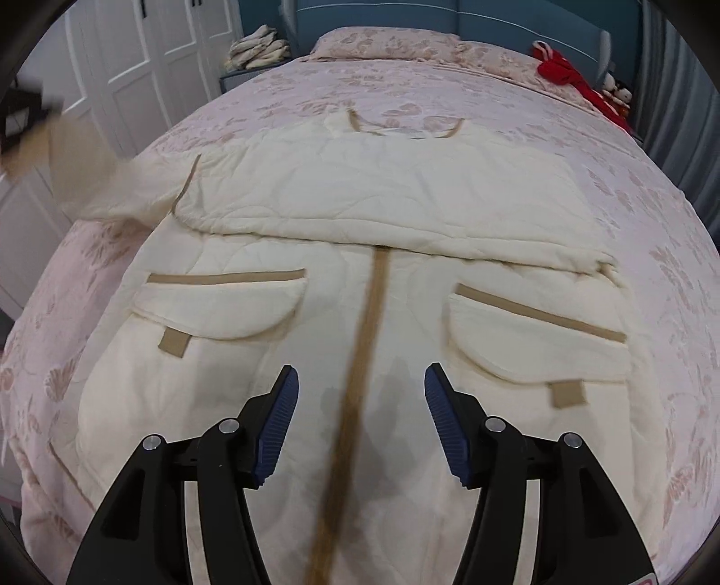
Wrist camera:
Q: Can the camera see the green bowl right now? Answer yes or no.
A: No.
Q: Point to a large cream quilted jacket, then give the depth in meters.
A: <360, 216>, 0.238 m
Q: What's the length of the vector from the spot at <253, 204> to the spot at <394, 177>? (in meters) Tell me briefly.
A: About 0.148 m, straight-line.
Q: Are the camera and the spot at <541, 444> less than 0.03 m apart? Answer yes or no.
A: No.
